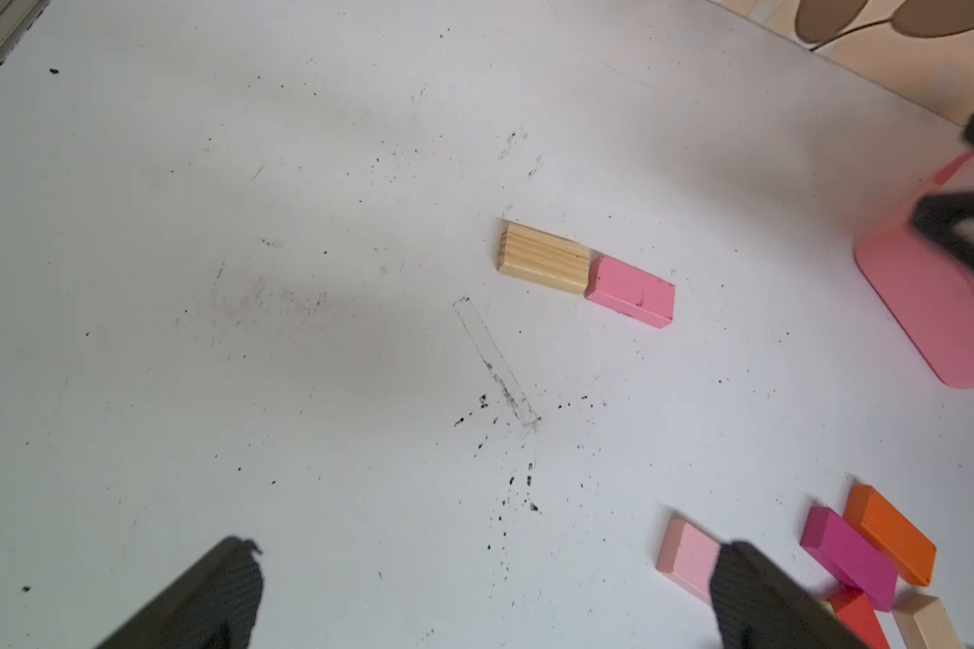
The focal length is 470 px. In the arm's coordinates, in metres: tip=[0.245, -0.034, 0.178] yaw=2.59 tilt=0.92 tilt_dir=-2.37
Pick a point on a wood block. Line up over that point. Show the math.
Wood block: at (870, 513)
Where the gripper would land: (385, 534)
Offset right in the image ~ 0.319 m
Offset up in the image ~ 0.010 m
Image right, in the arm's axes = (cos(yaw), sin(yaw)) = (cos(2.59), sin(2.59)) = (-0.852, 0.524)
Image up, in the arm's axes = (-sin(yaw), cos(yaw)) = (-0.524, -0.852)
Move = offset right * image right + offset up * image up = 0.319 * (-0.852, 0.524) + 0.010 * (-0.524, -0.852) = (-0.277, 0.159) m
Goal = tip + move = (0.245, -0.034) + (-0.277, 0.159) = (-0.032, 0.125) m
Distance to move = sqrt((-0.277)**2 + 0.159**2) = 0.319 m
Lined up to begin with (within 0.02 m)? 0.319 >= 0.02, so no
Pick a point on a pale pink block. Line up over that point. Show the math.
Pale pink block: at (686, 560)
Where the gripper would land: (385, 534)
Offset right in the image ~ 0.169 m
Offset up in the image ~ -0.013 m
Image right, in the arm's axes = (cos(yaw), sin(yaw)) = (cos(2.59), sin(2.59)) = (-0.852, 0.524)
Image up, in the arm's axes = (-sin(yaw), cos(yaw)) = (-0.524, -0.852)
Move = offset right * image right + offset up * image up = 0.169 * (-0.852, 0.524) + (-0.013) * (-0.524, -0.852) = (-0.137, 0.100) m
Goal = tip + move = (0.245, -0.034) + (-0.137, 0.100) = (0.108, 0.066) m
Distance to move = sqrt((-0.137)**2 + 0.100**2) = 0.170 m
Lined up to begin with (within 0.02 m)? 0.170 >= 0.02, so no
